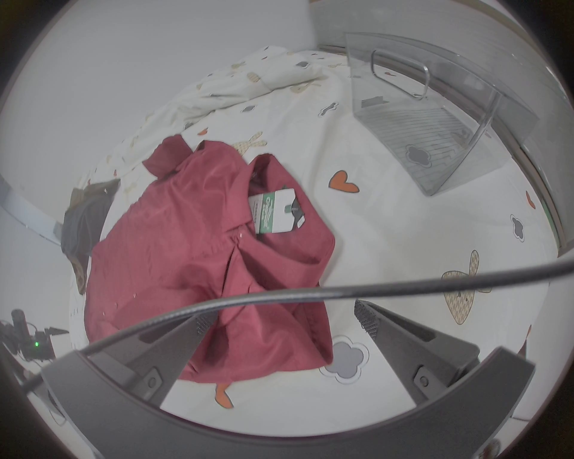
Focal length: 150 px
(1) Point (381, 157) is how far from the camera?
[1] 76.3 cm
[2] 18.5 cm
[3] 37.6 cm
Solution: [2] 18.5 cm
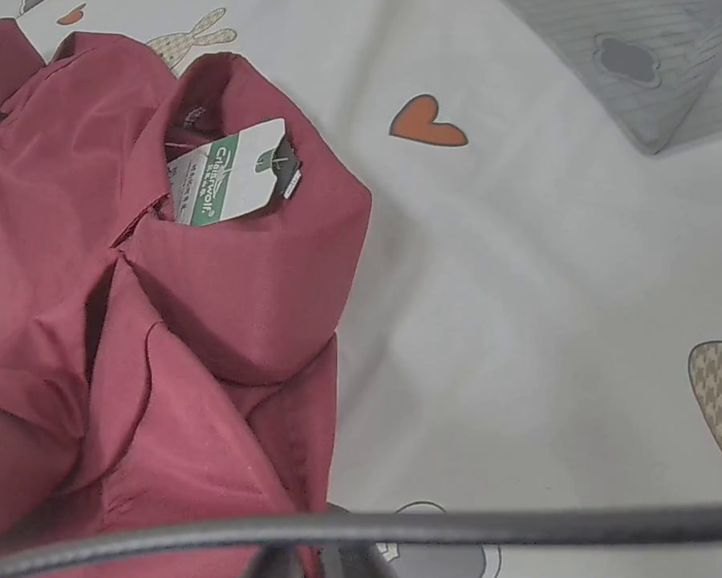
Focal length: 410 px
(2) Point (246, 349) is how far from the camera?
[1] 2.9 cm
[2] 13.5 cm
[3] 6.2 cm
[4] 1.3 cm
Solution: [2] 13.5 cm
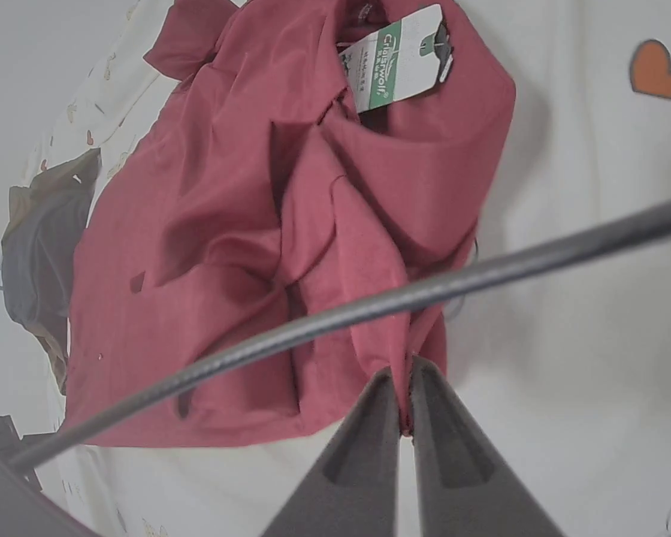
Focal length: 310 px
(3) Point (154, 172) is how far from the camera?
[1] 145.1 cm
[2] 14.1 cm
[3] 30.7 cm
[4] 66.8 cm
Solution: [3] 30.7 cm
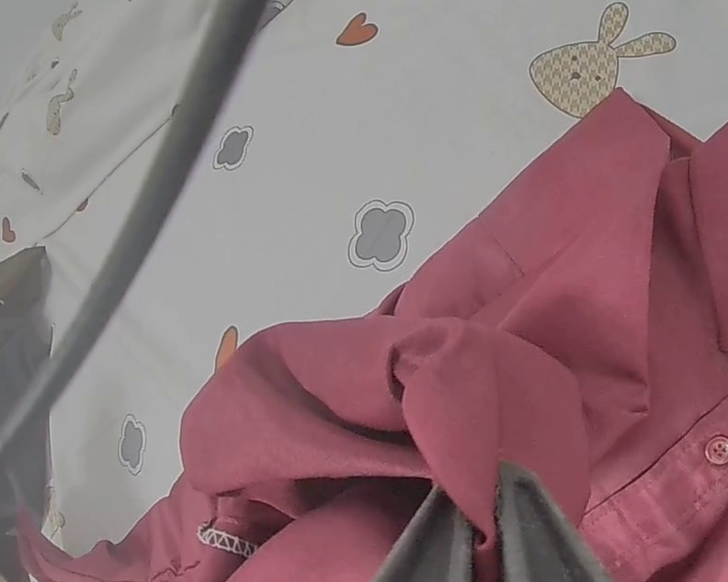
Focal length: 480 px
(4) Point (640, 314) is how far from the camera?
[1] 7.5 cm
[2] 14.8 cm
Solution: [2] 14.8 cm
